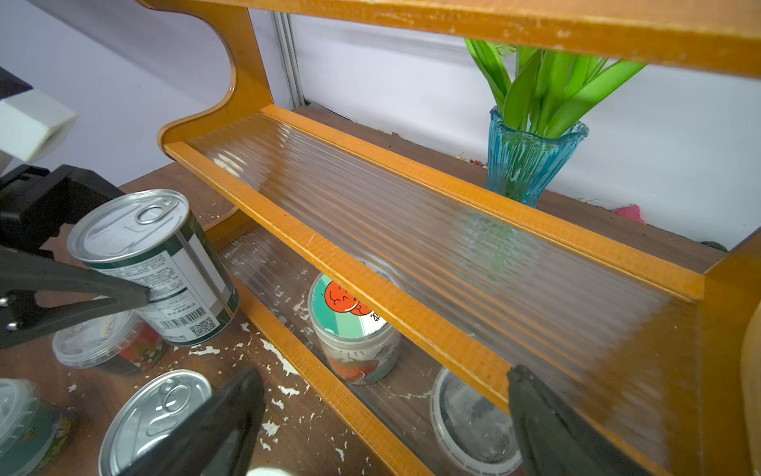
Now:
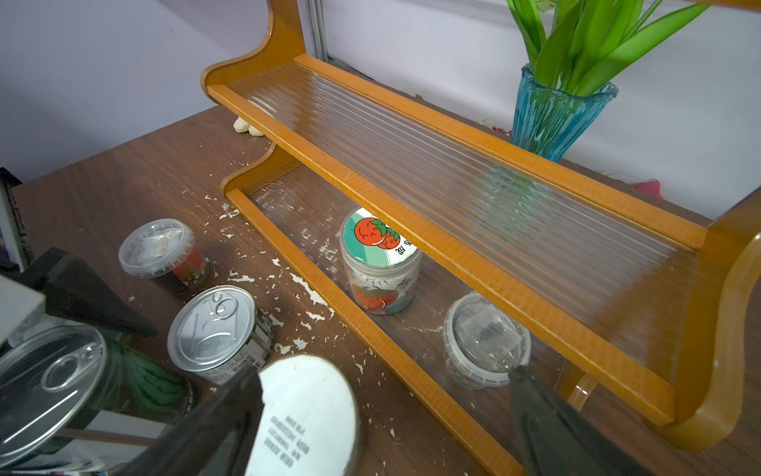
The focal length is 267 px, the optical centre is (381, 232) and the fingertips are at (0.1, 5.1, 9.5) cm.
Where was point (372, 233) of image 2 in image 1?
[345, 296]
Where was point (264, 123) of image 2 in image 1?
[223, 183]
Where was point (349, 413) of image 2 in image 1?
out of view
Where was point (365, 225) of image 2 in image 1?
[336, 288]
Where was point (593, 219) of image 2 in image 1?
[579, 268]
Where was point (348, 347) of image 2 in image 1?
[326, 427]
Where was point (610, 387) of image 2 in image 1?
out of view
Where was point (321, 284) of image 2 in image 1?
[294, 353]
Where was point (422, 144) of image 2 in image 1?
[395, 193]
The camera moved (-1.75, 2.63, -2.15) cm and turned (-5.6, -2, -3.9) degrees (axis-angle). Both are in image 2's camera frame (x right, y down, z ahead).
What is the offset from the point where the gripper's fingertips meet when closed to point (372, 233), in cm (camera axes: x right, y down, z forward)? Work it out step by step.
Match in image 1: (345, 296)
Lens distortion: small, but non-square pixels can throw off triangulation
Depth: about 25.7 cm
Right of the camera = (x - centre x) * depth / focal length = (372 - 381) * 25.7 / 267 = -0.9 cm
Down from the camera = (y - centre y) * depth / focal length = (233 - 232) * 25.7 / 267 = 0.1 cm
From the fingertips = (right, down, depth) - fingertips = (-0.9, 0.1, 25.7) - (0.1, 5.1, 9.5) = (-1.0, -5.0, 16.2) cm
Is that point where the fingertips would close? no
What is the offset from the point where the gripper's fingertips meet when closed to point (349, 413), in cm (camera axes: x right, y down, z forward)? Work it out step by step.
Match in image 1: out of view, so can't triangulate
Depth: about 17.2 cm
Right of the camera: about -2.1 cm
Down from the camera: about 10.9 cm
From the fingertips = (right, down, depth) - fingertips = (-2.1, 10.9, 17.2) - (0.1, 5.1, 9.5) = (-2.2, 5.8, 7.7) cm
Is that point where the fingertips would close? no
